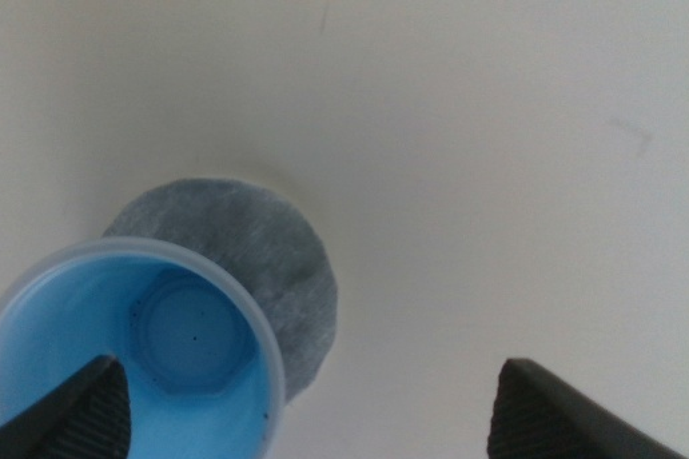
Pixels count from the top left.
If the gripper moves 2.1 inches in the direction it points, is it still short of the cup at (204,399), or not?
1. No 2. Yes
2
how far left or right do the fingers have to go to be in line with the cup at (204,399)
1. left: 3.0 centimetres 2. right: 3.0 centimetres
1
